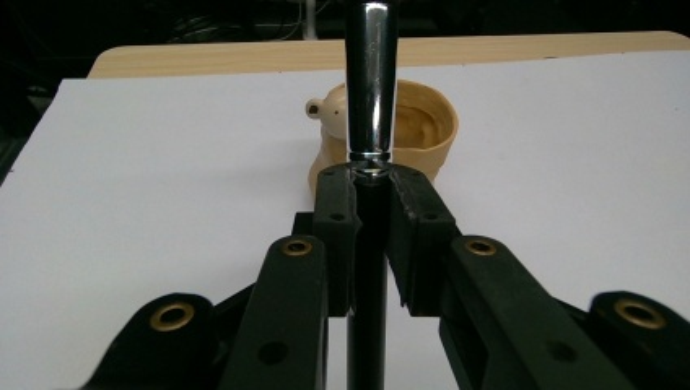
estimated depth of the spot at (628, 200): 10.6 inches.
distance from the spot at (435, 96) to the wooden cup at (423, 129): 0.9 inches.
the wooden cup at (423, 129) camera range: 9.1 inches.
